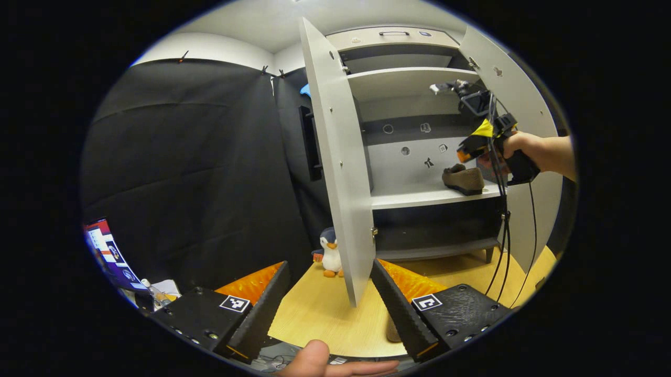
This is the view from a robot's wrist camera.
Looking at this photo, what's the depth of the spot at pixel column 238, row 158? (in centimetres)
Approximately 67.2 centimeters

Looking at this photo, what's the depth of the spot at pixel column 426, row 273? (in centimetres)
Approximately 45.8 centimeters

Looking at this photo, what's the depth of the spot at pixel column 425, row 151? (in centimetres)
Approximately 60.2 centimeters

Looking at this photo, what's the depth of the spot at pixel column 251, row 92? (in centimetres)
Approximately 69.5 centimeters

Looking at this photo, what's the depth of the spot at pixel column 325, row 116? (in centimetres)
Approximately 20.5 centimeters

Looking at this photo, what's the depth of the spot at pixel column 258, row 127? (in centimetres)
Approximately 75.5 centimeters

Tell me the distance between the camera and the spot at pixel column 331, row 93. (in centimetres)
Approximately 23.7 centimeters

